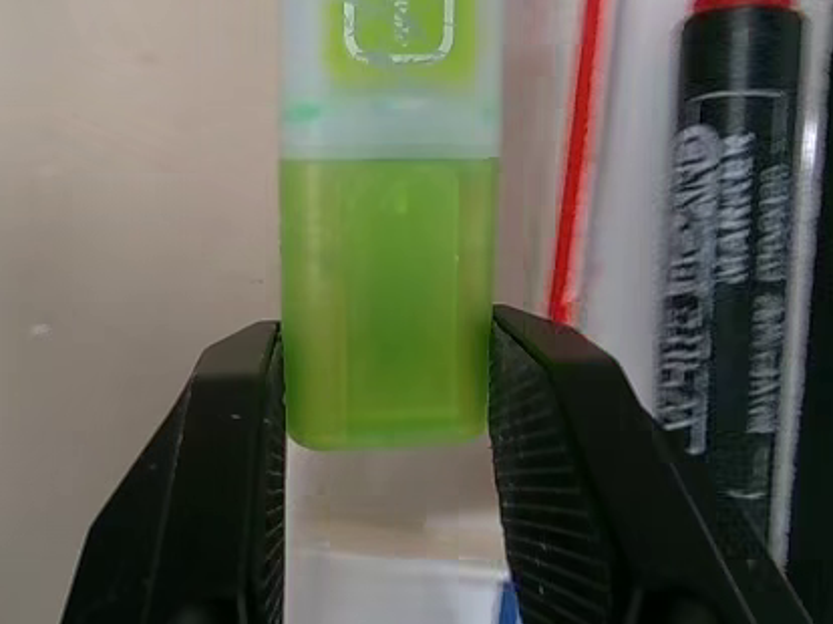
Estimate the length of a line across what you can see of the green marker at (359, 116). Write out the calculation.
True size ≈ 2.5 cm
Edges: (283, 116), (500, 118)
Size in the image = √((500 - 283)² + (118 - 116)²) = 217 px
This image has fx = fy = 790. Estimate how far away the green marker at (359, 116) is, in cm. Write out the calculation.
Distance = focal length × true size / size in the image = 790 × 2.5 / 217 = 9.1 cm
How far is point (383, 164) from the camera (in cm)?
8.9
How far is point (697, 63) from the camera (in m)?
0.13
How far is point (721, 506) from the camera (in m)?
0.06
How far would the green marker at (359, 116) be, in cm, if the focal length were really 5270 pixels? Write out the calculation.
Distance = focal length × true size / size in the image = 5270 × 2.5 / 217 = 60.7 cm
